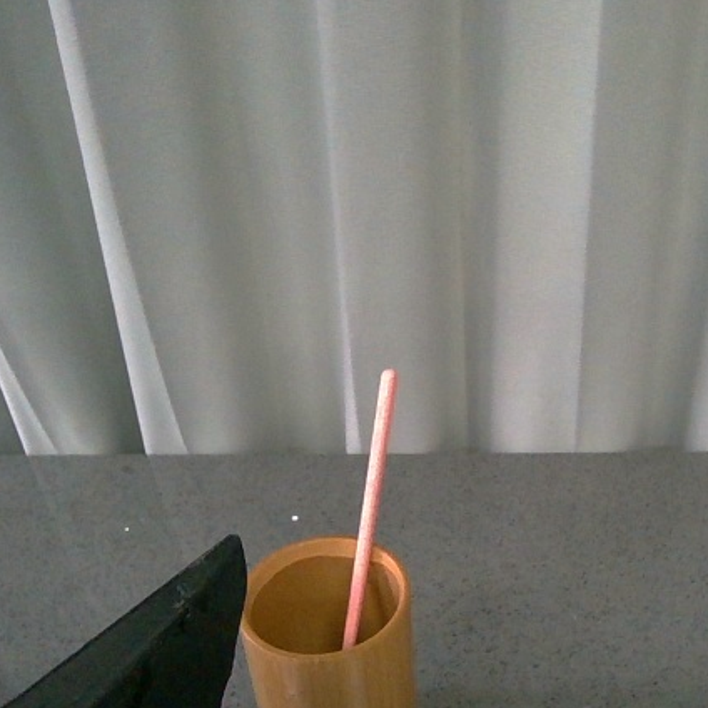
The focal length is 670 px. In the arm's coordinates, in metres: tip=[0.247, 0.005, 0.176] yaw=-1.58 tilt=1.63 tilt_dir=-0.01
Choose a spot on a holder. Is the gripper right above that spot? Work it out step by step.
Holder: at (329, 700)
Going straight down, the gripper lands: below the image
Offset right in the image ≈ -0.068 m
Offset up in the image ≈ 0.123 m
Image right, in the arm's axes = (cos(yaw), sin(yaw)) = (cos(-1.58), sin(-1.58)) = (-0.009, -1.000)
Image up, in the arm's axes = (-sin(yaw), cos(yaw)) = (1.000, -0.009)
Move = offset right * image right + offset up * image up = -0.068 * (-0.009, -1.000) + 0.123 * (1.000, -0.009) = (0.124, 0.067) m
Target = tip + move = (0.247, 0.005) + (0.124, 0.067) = (0.371, 0.072) m
Distance to move = sqrt(0.124^2 + 0.067^2) = 0.141 m
Lined up (within 0.02 m)? 0.141 >= 0.02, so no
